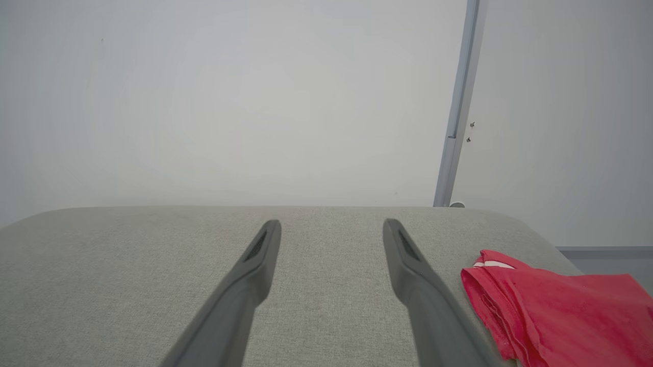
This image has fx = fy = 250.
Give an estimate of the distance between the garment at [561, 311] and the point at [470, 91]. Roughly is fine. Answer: Approximately 49 cm
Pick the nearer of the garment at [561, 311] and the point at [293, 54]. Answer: The garment at [561, 311]
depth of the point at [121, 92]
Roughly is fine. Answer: Approximately 58 cm
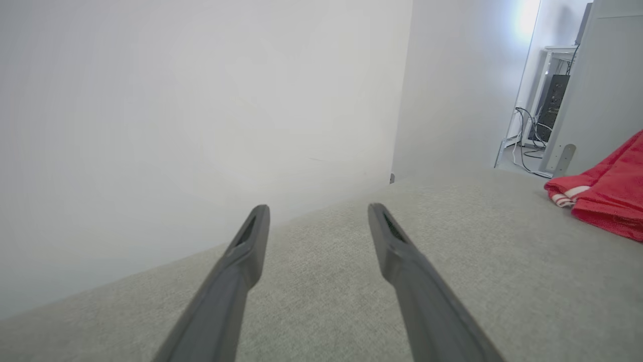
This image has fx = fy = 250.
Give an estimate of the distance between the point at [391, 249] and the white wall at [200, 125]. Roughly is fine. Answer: Approximately 35 cm
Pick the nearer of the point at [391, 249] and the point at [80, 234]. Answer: The point at [391, 249]
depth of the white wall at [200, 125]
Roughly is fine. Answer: Approximately 36 cm
